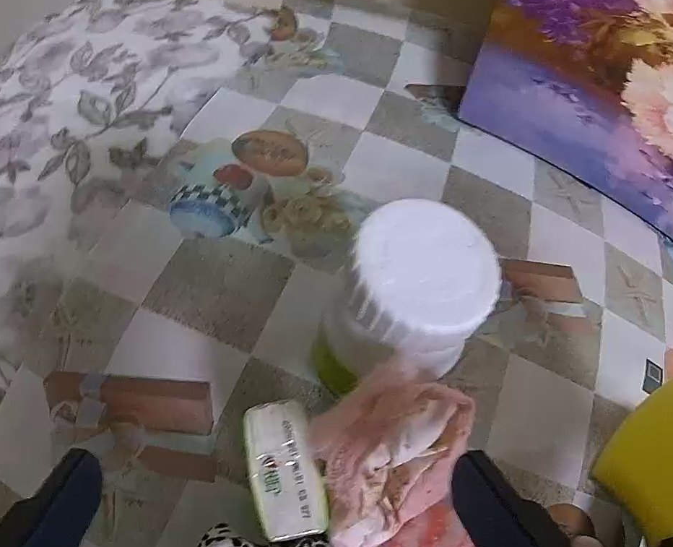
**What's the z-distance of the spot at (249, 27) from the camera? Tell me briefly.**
Somewhere near 377 millimeters.

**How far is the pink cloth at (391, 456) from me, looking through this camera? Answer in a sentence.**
It's about 136 millimeters away.

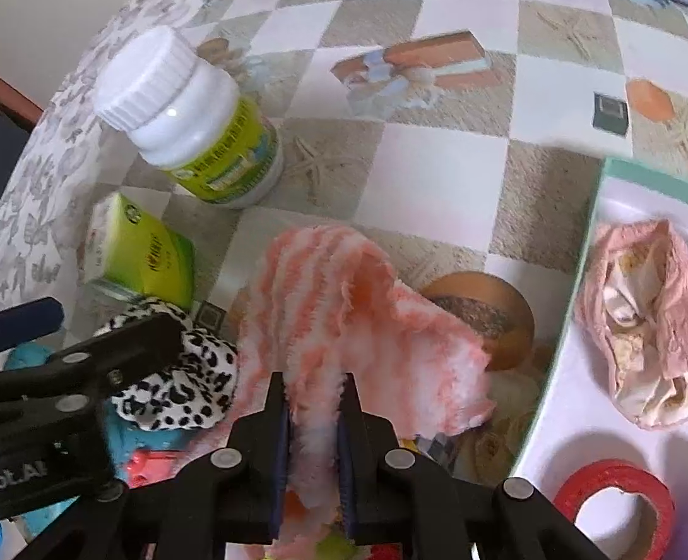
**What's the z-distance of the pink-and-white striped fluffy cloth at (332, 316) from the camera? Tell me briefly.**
Somewhere near 112 millimeters.

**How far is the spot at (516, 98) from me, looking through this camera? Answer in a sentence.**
It's about 173 millimeters away.

